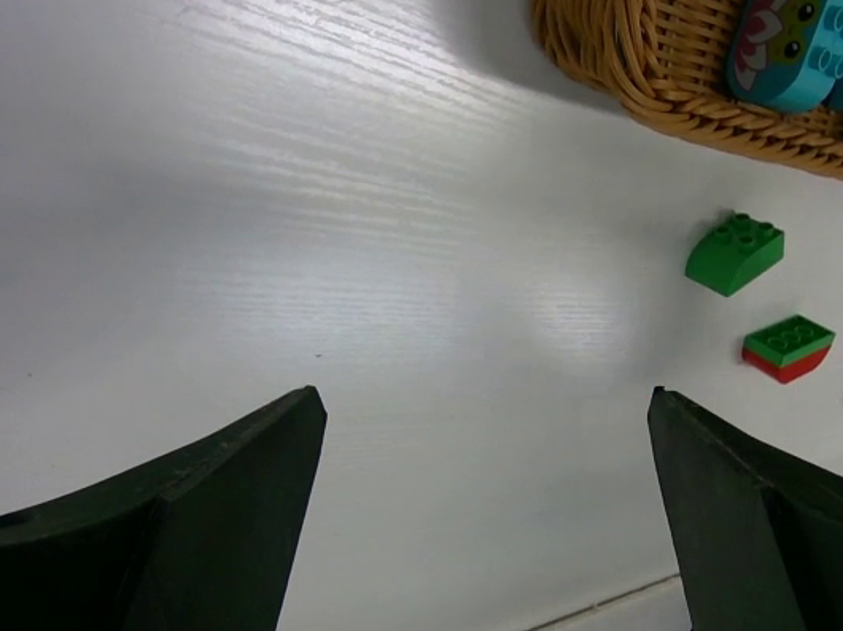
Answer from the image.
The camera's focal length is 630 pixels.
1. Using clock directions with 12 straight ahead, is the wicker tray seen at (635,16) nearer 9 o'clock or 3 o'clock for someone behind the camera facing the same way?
3 o'clock.
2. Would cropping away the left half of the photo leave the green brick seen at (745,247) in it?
Yes.
